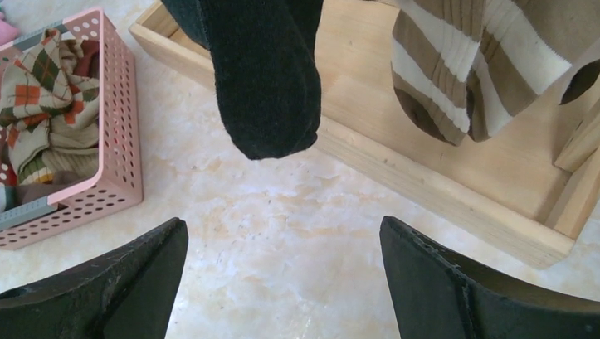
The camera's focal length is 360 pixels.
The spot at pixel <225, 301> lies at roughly 0.35 m from the camera.
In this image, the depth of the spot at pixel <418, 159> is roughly 0.37 m.
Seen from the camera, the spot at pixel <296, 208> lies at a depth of 0.38 m.
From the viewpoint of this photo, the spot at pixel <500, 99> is 0.22 m away.
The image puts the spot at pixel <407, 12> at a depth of 0.19 m.
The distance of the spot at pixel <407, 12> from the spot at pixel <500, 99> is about 0.08 m.
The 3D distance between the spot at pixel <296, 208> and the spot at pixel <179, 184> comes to 0.15 m.
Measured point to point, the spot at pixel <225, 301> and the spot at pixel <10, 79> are 0.40 m apart.
